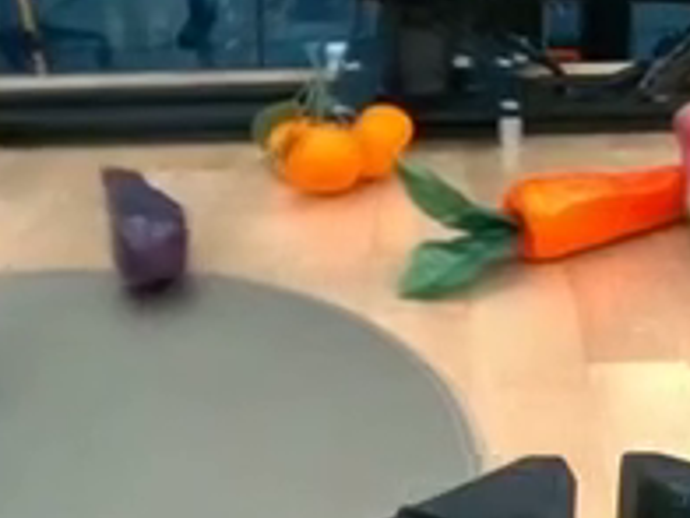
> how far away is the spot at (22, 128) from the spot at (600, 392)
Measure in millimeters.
524 millimeters
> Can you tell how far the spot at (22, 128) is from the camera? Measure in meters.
0.849 meters
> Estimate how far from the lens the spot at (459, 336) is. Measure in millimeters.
530 millimeters
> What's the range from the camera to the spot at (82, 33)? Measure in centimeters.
343.7 centimeters
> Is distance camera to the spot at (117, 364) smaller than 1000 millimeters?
Yes
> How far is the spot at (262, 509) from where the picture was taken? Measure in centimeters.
41.3 centimeters
